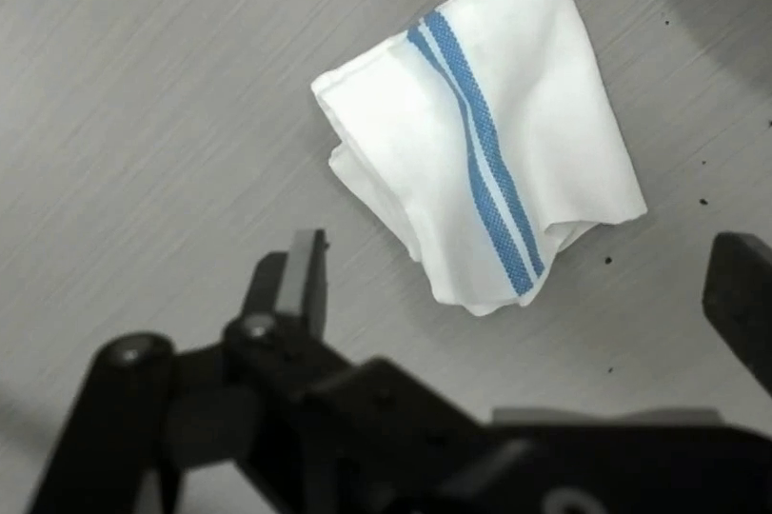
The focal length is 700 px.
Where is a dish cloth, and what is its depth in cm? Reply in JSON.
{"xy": [481, 158], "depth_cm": 32.5}
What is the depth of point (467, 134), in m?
0.330
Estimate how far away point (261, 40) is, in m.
0.379
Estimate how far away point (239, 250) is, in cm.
43.5
